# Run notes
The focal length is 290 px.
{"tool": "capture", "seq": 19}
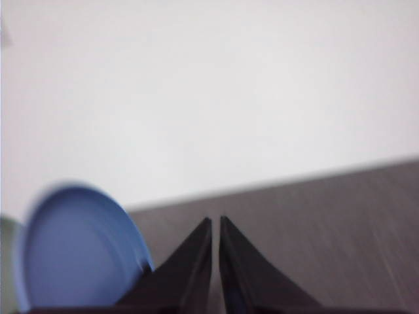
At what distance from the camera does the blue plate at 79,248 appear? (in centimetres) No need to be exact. ~33 cm
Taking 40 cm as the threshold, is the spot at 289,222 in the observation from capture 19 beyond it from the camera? yes
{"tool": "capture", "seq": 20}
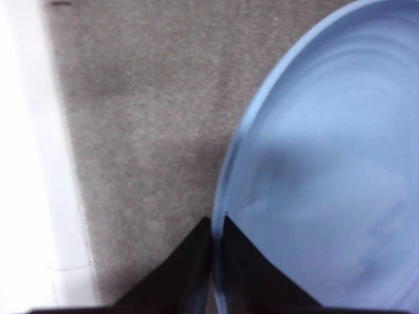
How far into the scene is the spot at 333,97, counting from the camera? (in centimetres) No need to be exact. ~14 cm
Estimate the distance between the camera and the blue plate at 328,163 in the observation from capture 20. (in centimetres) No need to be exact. ~14 cm
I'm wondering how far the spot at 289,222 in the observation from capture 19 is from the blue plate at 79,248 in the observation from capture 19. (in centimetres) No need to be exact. ~35 cm
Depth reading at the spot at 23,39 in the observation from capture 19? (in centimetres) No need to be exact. ~64 cm
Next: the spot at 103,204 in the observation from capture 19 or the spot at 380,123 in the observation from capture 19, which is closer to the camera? the spot at 103,204 in the observation from capture 19
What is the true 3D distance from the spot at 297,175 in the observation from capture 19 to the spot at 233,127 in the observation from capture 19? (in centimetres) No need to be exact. ~21 cm
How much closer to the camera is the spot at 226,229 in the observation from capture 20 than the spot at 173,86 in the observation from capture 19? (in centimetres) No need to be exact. 56 cm
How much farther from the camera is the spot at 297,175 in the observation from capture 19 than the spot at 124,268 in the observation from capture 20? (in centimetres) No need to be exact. 60 cm
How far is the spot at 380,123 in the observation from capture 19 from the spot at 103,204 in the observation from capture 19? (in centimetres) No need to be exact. ~63 cm
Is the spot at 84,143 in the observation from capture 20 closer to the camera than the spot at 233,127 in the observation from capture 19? yes
